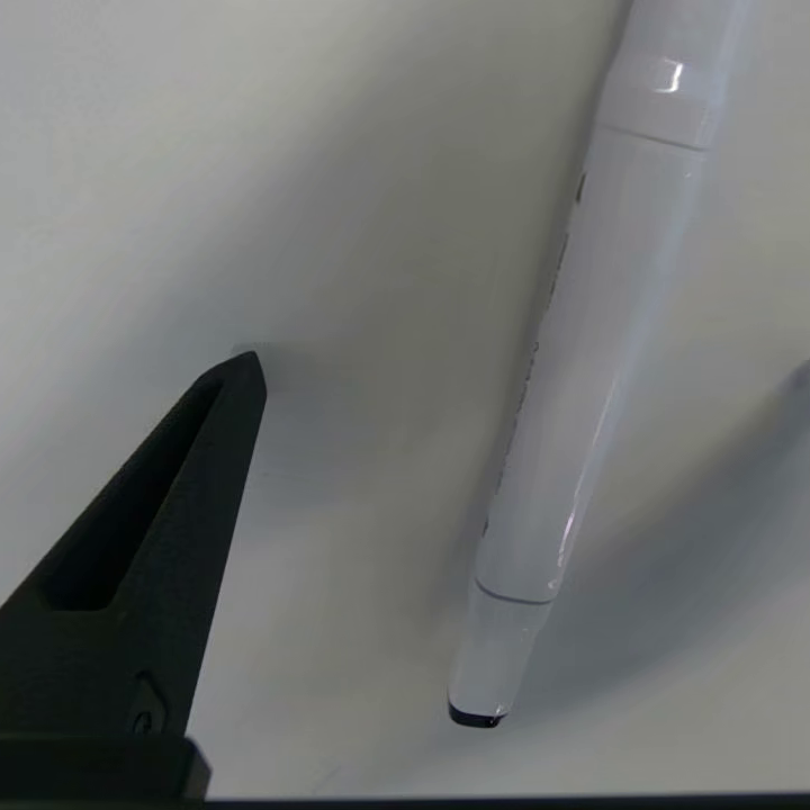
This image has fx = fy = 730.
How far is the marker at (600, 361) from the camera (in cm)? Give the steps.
True span ≈ 1.7 cm
Edge pixels: (534, 343), (636, 371)
Span in pixels = √((636 − 534)² + (371 − 343)²) = 106 px
Distance = focal length × true span ÷ span in pixels = 730 × 1.7 ÷ 106 = 11.7 cm
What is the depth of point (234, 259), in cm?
11.9
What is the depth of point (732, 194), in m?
0.116
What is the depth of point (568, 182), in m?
0.115
